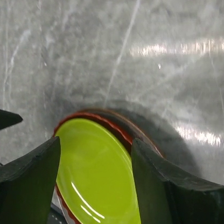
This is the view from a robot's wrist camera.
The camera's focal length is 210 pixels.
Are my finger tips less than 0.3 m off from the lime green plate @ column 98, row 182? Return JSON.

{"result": true}

